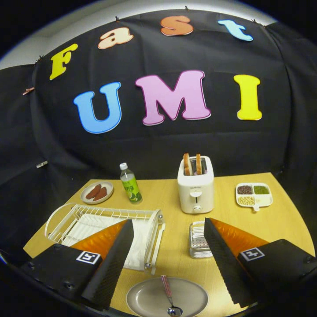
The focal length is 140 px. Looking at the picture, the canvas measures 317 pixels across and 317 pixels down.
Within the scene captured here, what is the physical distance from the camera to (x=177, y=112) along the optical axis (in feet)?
2.250

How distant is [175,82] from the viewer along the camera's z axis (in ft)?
2.027

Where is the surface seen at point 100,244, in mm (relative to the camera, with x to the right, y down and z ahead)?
(-46, 75, 86)

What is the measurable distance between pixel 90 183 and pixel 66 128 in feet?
1.515

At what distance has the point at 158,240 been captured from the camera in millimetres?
385

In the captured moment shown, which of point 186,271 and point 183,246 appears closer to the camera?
point 186,271

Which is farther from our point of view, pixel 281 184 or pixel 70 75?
pixel 281 184

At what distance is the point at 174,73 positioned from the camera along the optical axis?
598mm

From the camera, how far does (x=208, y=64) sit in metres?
0.541

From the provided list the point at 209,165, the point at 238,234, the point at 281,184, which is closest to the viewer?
the point at 238,234

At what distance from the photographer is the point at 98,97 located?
0.702 m

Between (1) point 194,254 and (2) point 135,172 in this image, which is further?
(2) point 135,172

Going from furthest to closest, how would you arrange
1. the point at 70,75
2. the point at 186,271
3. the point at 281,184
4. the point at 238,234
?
the point at 281,184 → the point at 70,75 → the point at 186,271 → the point at 238,234

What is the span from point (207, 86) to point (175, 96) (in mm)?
171

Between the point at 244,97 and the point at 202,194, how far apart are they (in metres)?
0.599

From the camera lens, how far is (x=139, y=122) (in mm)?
739

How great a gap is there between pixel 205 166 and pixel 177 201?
21.1 centimetres

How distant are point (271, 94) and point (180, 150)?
66.0cm

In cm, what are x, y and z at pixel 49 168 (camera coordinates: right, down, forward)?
(-91.9, 8.0, 94.8)

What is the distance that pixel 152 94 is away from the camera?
2.175 ft

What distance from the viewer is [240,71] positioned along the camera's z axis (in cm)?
51.9

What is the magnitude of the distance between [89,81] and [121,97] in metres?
0.264

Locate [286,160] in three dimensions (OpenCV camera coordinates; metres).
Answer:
(0.836, -0.001, 0.668)
